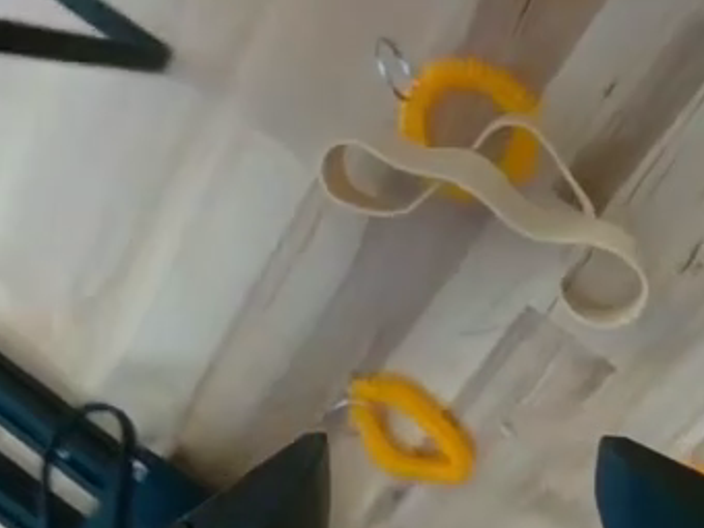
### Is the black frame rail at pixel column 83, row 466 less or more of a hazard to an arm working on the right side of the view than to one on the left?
Less.

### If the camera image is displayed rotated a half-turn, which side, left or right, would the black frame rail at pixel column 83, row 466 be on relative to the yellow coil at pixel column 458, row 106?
Right.

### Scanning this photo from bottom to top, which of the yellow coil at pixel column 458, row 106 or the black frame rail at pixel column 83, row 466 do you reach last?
The yellow coil.

